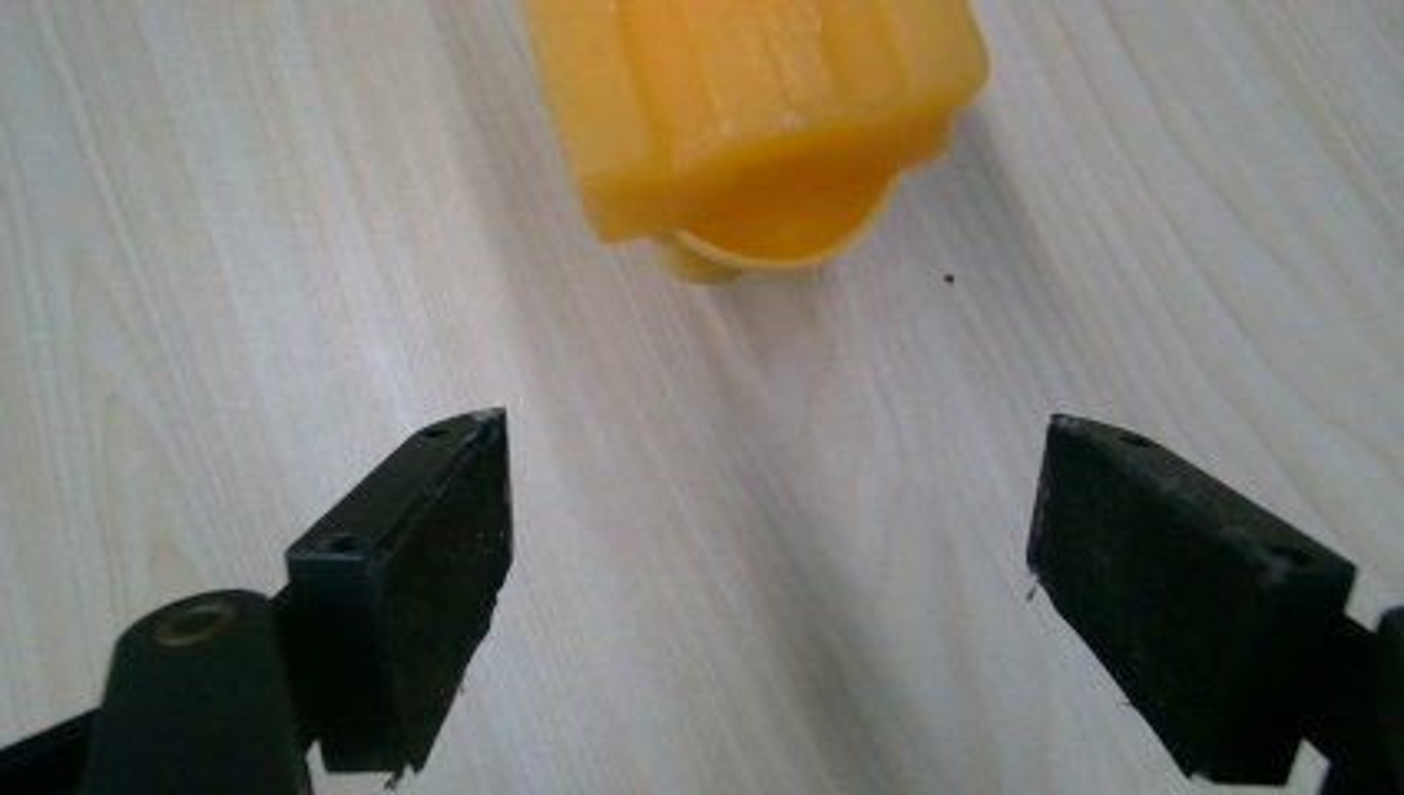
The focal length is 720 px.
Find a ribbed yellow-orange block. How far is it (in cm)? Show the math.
Pixel: (746, 110)
Opposite edges: (561, 139), (945, 139)
Apparent size = 945 − 561 = 384 px
Actual size ≈ 6.6 cm
Distance from the camera = focal length × actual size ÷ apparent size = 720 × 6.6 ÷ 384 = 12.4 cm
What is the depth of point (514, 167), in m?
0.20
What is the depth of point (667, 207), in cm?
12.4
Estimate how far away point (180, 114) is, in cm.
21.0
